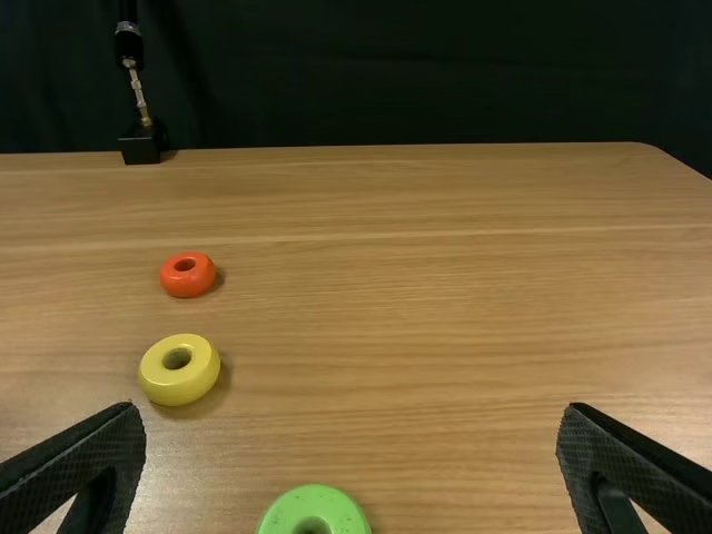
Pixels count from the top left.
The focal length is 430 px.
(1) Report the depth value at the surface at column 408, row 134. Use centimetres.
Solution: 66.7
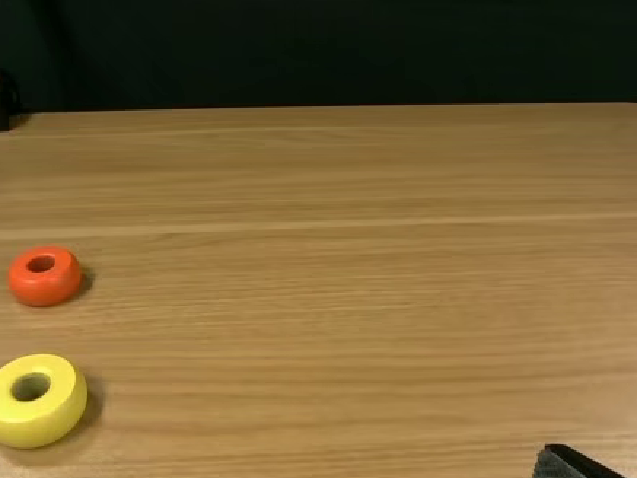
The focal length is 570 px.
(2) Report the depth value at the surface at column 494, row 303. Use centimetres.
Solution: 35.9
